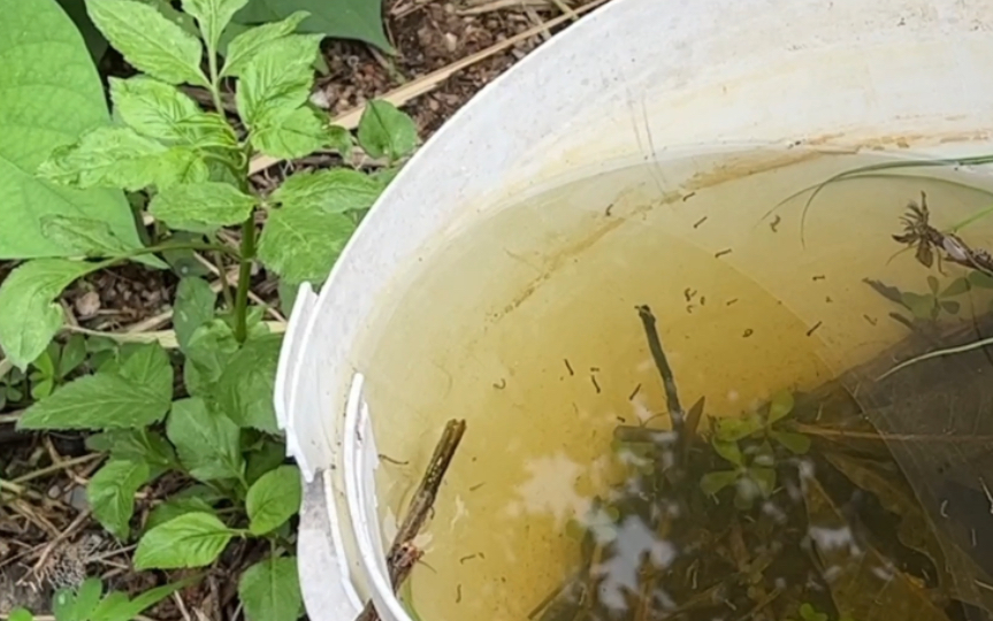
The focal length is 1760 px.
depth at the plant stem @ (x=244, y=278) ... 64 centimetres
